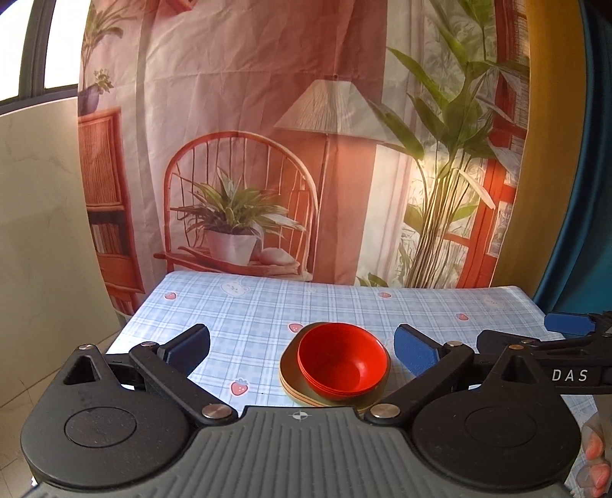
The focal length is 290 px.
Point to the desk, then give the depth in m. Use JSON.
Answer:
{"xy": [344, 303], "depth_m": 0.599}

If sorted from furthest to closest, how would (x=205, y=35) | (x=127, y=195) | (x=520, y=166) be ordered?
(x=127, y=195), (x=520, y=166), (x=205, y=35)

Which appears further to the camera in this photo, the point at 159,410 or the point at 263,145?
the point at 263,145

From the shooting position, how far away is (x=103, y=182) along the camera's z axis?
2.344ft

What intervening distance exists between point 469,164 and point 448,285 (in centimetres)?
34.1

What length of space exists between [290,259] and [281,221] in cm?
11.0

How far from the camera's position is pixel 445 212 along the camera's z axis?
646 millimetres

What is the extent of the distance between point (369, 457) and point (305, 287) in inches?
23.71

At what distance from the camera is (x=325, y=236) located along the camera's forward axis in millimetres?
724

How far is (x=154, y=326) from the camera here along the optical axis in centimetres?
48.3

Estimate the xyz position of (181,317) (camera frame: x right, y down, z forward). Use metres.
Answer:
(-0.234, 0.119, 0.516)

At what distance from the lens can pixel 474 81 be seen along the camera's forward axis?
48.5 cm

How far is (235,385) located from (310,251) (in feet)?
1.421

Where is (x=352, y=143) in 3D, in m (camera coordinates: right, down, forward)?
(0.116, -0.256, 0.605)

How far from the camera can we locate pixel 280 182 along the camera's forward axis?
666 millimetres

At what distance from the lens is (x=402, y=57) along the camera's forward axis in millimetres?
495

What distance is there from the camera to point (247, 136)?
622 millimetres

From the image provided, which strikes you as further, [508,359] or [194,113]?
[194,113]

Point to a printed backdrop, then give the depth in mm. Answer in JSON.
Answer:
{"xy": [306, 153], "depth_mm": 627}
